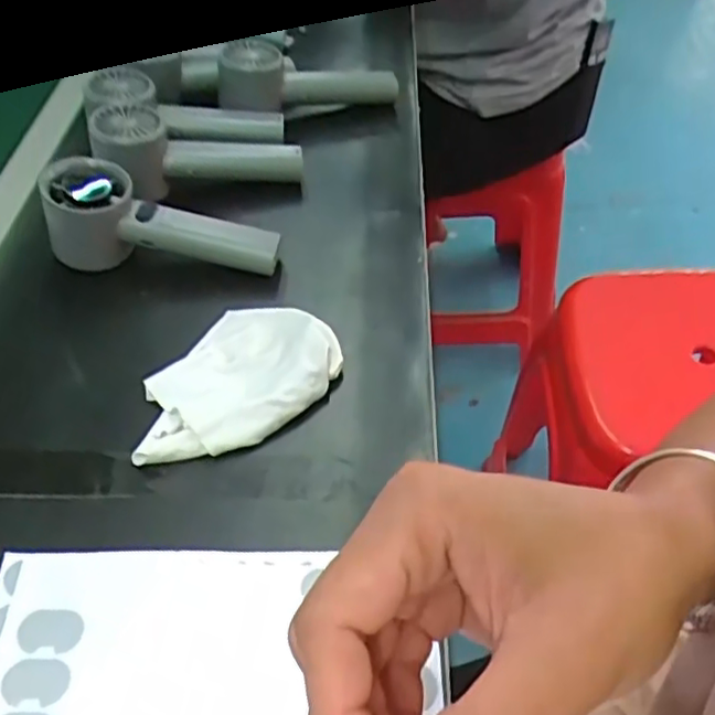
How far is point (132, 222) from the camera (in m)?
0.469
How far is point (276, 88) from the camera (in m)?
0.631
